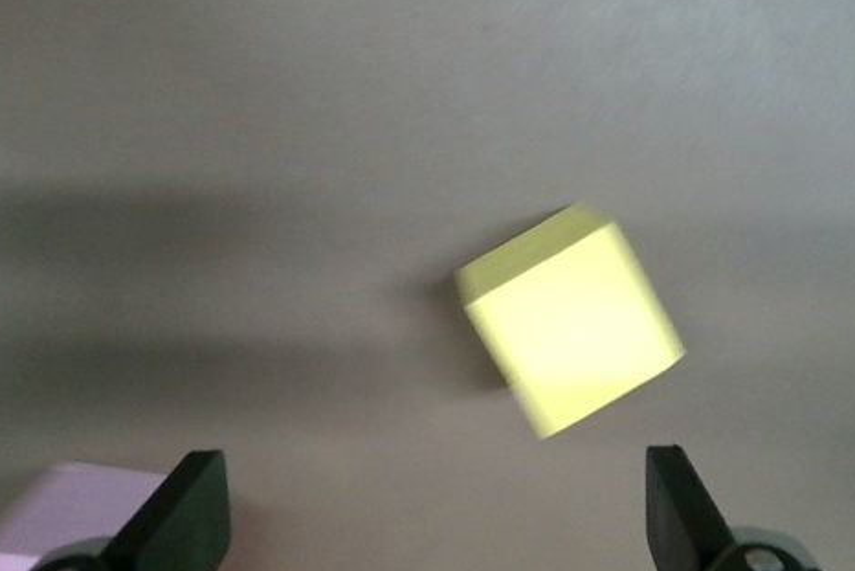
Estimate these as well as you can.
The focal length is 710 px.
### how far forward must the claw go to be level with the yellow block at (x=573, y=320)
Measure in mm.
Roughly 100 millimeters ahead of the tips.

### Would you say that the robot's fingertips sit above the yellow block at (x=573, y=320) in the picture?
No.

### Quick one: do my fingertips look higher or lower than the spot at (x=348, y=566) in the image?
The fingertips are higher in the image.

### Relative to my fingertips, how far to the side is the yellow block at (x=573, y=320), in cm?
Maybe 4.4 centimeters to the right.

